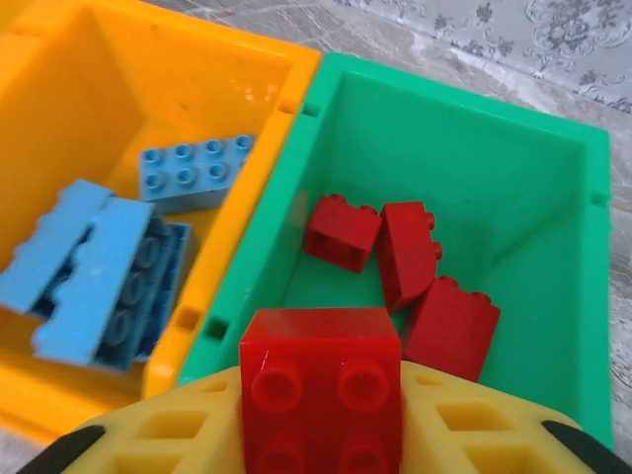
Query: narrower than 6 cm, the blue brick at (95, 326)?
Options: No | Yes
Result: Yes
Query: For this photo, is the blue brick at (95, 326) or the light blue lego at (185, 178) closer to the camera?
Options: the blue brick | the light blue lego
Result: the blue brick
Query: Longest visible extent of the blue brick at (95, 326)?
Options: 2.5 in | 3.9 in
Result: 2.5 in
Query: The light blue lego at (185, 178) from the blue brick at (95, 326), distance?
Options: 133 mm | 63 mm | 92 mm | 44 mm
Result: 92 mm
